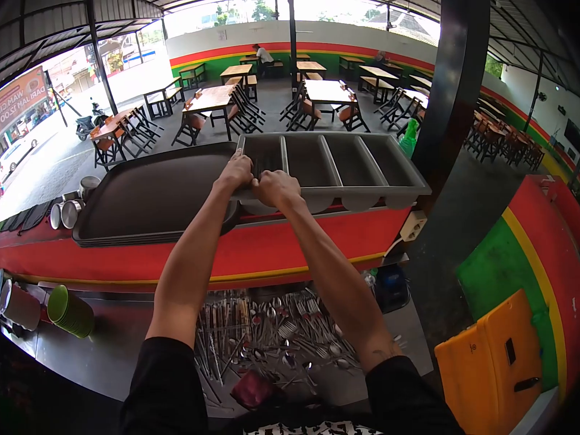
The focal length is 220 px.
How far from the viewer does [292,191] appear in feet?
1.340

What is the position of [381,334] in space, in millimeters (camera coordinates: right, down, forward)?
(132, 164, 264)

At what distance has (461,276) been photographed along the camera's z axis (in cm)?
175.4

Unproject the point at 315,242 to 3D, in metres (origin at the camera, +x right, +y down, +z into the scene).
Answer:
(0.040, 0.040, 0.351)

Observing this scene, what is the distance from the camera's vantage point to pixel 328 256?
1.100 feet

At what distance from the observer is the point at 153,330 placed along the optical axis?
0.211 metres

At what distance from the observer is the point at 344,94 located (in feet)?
9.711

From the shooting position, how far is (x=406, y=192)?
48.7cm

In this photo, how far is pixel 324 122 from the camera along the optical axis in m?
3.669

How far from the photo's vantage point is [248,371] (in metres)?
0.601

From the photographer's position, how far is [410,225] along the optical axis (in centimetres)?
63.5

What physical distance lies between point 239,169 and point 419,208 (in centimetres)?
54.1

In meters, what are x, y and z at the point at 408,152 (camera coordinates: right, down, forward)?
(0.387, -0.208, 0.628)
